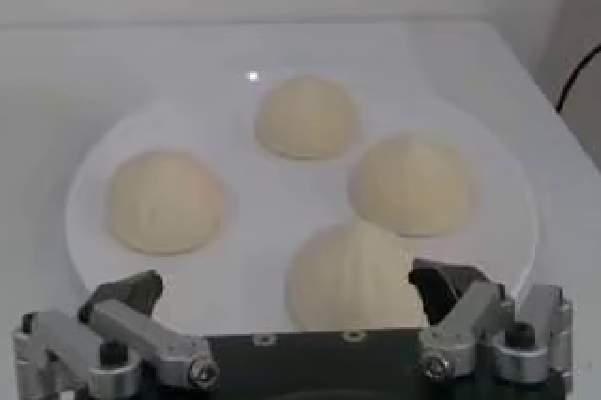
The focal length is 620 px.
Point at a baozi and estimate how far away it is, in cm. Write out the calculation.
Location: (164, 200)
Endpoints: (106, 202), (222, 202)
Apparent size = 222 − 106 = 116 px
True size ≈ 8.1 cm
Distance from the camera = focal length × true size / apparent size = 620 × 8.1 / 116 = 43.3 cm
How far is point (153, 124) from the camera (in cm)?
51.6
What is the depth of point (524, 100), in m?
0.562
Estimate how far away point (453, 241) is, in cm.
40.1
